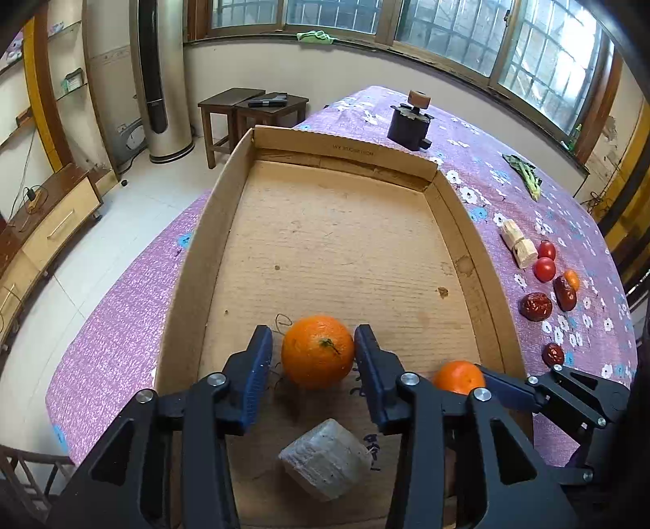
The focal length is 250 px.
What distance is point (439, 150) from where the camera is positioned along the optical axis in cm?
35.5

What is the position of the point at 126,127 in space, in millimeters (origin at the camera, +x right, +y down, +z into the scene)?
(-1387, -1034, 1262)

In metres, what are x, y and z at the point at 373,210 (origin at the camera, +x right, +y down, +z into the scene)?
(0.055, -0.051, 0.218)

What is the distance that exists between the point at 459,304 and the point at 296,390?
0.141 m

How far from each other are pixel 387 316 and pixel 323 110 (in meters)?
0.361

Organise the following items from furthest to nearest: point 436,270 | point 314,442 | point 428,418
point 436,270
point 314,442
point 428,418

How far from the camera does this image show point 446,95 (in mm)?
913

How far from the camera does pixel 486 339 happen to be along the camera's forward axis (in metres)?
0.151

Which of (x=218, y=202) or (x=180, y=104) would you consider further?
(x=180, y=104)

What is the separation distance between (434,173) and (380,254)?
0.134 meters

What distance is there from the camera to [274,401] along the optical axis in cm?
11.6

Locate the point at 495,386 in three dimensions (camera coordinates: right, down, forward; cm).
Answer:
(10.8, 7.0, 10.7)

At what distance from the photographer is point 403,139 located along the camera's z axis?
0.322 m

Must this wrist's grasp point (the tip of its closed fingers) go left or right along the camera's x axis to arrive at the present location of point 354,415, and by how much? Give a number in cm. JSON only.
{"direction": "right", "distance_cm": 2.2}

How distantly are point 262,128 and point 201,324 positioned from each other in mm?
182

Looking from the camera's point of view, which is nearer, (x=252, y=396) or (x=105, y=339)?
(x=252, y=396)

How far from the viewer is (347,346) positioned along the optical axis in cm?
11.1

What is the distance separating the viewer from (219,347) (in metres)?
0.127

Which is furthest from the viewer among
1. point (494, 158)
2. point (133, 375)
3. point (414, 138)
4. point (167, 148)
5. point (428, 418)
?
point (167, 148)

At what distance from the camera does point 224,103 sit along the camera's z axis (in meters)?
1.088

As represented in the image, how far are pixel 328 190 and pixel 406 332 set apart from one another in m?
0.141

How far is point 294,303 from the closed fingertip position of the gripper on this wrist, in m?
0.026

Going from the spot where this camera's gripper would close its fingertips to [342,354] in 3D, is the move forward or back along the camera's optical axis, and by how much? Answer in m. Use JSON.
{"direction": "back", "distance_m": 0.023}

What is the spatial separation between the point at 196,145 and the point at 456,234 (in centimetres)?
196.1

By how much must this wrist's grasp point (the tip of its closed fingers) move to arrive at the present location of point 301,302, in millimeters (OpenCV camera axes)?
(-7, -13, 22)

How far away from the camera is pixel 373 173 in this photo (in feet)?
0.818

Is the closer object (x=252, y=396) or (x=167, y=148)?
(x=252, y=396)
